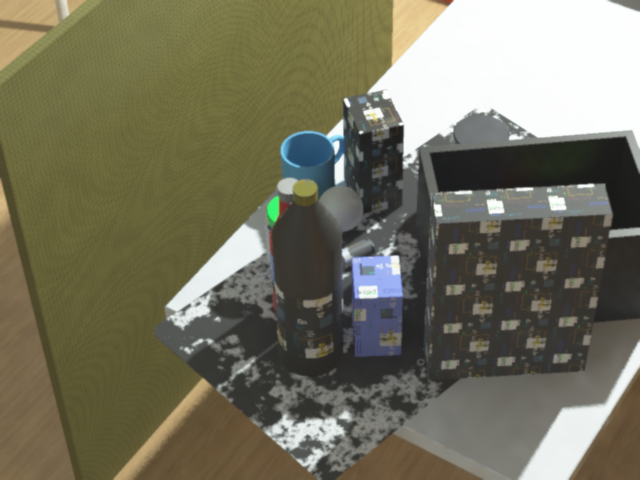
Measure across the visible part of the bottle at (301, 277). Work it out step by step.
True size ≈ 8.6 cm
Edges: (274, 278), (342, 277)
Size in the image = sqrt((342 - 274)^2 + (278 - 277)^2) = 68 px
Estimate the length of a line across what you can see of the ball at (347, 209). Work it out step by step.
True size ≈ 6.2 cm
Edges: (331, 188), (357, 222)
Size in the image = sqrt((357 - 331)^2 + (222 - 188)^2) = 43 px
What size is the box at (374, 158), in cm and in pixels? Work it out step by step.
True size ≈ 18.0 cm
Edges: (374, 92), (374, 211)
Size in the image = 211 - 92 = 119 px
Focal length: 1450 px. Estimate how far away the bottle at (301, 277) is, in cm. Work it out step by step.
Distance from the camera = focal length * true size / size in the image = 1450 * 8.6 / 68 = 183.4 cm
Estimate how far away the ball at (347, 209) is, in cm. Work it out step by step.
Distance from the camera = focal length * true size / size in the image = 1450 * 6.2 / 43 = 209.1 cm
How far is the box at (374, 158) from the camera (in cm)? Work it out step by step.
Distance from the camera = focal length * true size / size in the image = 1450 * 18.0 / 119 = 219.3 cm
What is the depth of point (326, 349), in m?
1.92
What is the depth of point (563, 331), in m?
1.88
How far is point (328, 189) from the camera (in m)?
2.12
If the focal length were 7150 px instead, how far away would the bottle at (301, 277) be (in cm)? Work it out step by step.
Distance from the camera = focal length * true size / size in the image = 7150 * 8.6 / 68 = 904.3 cm
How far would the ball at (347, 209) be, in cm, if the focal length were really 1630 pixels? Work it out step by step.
Distance from the camera = focal length * true size / size in the image = 1630 * 6.2 / 43 = 235.0 cm
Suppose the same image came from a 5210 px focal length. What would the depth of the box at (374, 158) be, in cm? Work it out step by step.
Distance from the camera = focal length * true size / size in the image = 5210 * 18.0 / 119 = 788.1 cm
